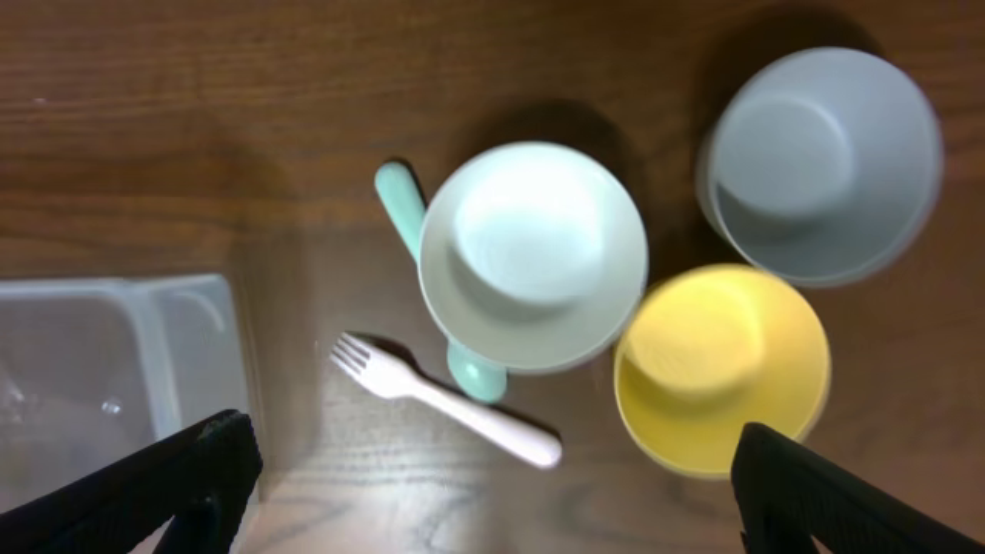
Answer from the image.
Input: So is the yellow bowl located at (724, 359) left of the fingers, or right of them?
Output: right
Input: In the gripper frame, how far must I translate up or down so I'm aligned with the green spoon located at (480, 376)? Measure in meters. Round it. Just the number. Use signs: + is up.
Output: -0.11
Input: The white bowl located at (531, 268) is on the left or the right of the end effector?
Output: right
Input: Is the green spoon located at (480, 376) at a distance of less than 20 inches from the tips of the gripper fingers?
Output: yes
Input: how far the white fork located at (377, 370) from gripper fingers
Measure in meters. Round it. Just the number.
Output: 0.22
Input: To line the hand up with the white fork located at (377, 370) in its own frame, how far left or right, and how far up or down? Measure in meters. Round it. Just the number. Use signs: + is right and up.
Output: [-0.07, -0.11]
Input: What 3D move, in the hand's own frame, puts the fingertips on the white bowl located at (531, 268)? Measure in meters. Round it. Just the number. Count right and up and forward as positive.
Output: [0.03, -0.05, 0.21]
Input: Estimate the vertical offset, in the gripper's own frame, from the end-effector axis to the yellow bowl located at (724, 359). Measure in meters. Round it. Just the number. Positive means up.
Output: -0.11
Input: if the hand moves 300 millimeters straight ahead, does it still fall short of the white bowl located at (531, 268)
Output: no
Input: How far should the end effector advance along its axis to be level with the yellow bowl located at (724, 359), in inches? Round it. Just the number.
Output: 8
